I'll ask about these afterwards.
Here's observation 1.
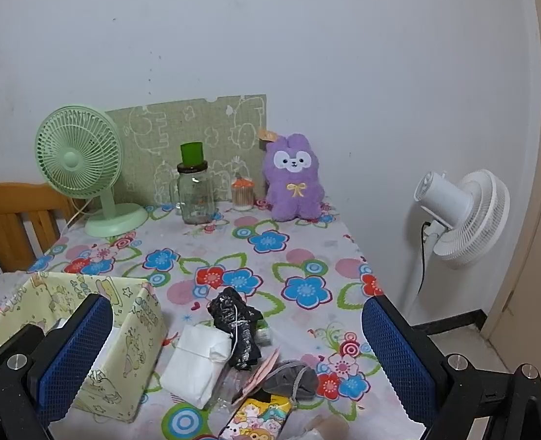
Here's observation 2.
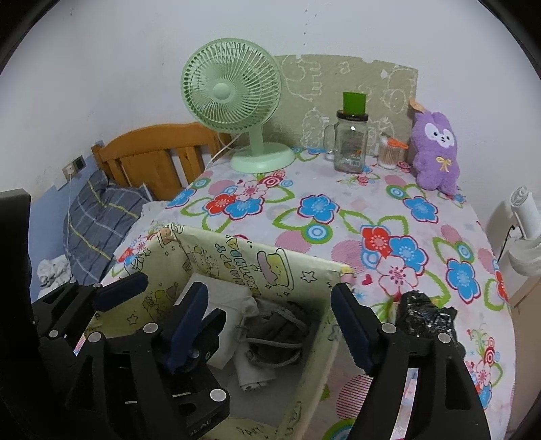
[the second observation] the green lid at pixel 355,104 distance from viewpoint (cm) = 35
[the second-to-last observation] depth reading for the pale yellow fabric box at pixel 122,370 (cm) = 25
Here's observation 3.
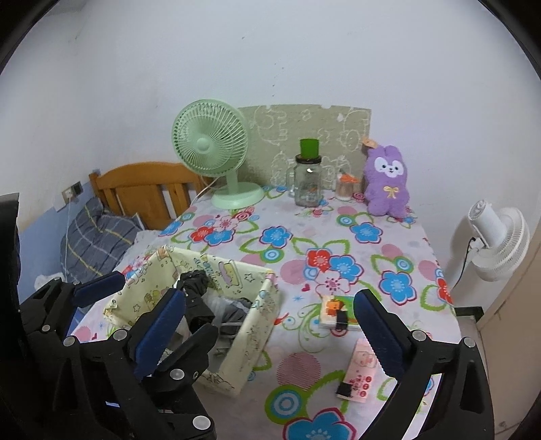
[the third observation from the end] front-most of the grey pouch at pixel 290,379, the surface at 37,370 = surface at 37,370
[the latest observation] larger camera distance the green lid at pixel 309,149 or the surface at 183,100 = surface at 183,100
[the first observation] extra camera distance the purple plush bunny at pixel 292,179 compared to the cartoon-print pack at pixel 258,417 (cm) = 44
